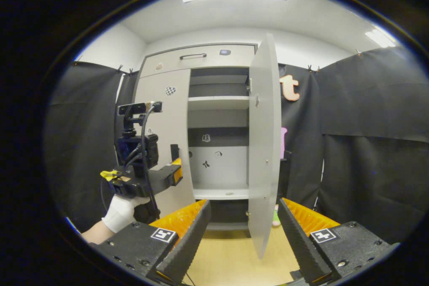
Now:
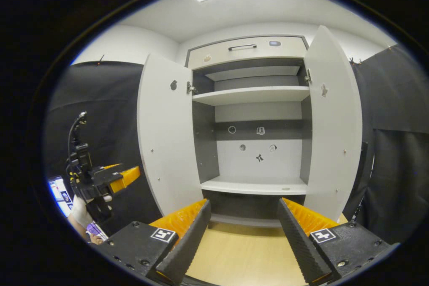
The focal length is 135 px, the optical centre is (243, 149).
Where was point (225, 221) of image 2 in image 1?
hidden
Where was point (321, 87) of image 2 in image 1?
[256, 97]
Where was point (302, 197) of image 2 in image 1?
[246, 201]
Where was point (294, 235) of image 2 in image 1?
on the gripper
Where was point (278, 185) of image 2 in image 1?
[222, 190]
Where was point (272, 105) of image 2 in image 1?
[217, 113]
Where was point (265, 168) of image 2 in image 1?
[211, 174]
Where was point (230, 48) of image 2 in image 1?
[181, 57]
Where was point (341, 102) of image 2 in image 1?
[267, 113]
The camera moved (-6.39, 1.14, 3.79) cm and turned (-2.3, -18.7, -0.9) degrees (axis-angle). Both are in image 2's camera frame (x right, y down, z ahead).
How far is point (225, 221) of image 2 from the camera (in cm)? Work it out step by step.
Match in image 1: hidden, so can't triangulate
Depth by eye ≈ 66.1 cm
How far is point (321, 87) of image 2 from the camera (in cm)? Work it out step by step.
Match in image 1: (256, 97)
Lens distortion: too large to triangulate
Depth by eye ≈ 31.4 cm
